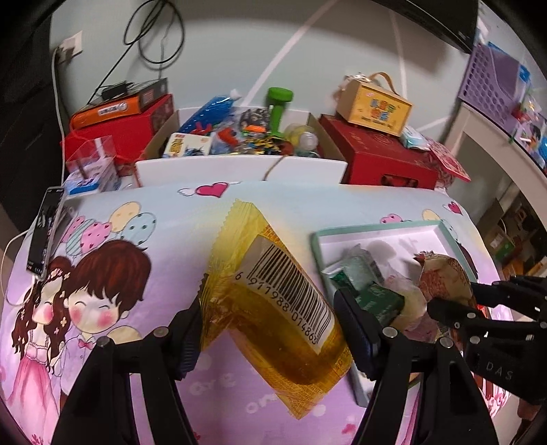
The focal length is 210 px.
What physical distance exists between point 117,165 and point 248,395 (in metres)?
0.561

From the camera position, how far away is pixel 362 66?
470 millimetres

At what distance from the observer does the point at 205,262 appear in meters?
0.253

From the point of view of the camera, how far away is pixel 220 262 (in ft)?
0.281

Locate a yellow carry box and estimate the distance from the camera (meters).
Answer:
(374,106), 0.488 meters

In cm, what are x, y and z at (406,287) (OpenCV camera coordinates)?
(16.6, 7.8, 21.5)

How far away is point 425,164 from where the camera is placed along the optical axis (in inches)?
19.40

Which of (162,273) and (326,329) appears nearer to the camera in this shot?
(326,329)

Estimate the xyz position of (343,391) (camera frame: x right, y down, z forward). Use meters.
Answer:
(0.076, 0.178, 0.162)

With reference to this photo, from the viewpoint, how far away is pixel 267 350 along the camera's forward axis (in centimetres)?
8.0

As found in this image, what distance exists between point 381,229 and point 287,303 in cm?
28.5

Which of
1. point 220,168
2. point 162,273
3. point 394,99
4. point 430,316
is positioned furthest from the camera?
point 394,99

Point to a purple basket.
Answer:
(494, 78)

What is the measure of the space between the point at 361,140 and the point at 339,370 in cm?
52.8

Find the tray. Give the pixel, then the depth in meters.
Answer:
[377,230], 0.306 meters

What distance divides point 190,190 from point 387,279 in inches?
13.04

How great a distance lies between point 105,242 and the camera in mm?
244

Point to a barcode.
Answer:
(274, 302)

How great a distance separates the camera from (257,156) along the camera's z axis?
0.362 meters

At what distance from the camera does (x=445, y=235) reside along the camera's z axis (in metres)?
0.317

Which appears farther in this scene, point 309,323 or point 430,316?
point 430,316

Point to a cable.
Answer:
(35,278)
